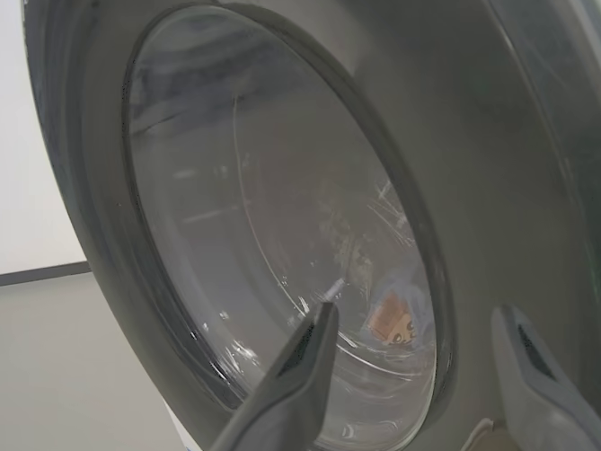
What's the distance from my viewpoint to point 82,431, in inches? About 35 inches.
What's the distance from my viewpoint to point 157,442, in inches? About 32 inches.
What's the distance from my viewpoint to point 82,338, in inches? About 48 inches.
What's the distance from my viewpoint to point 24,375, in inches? About 43 inches.
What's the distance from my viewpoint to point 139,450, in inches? About 32 inches.
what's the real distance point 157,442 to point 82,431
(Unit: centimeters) Just about 16 centimeters.
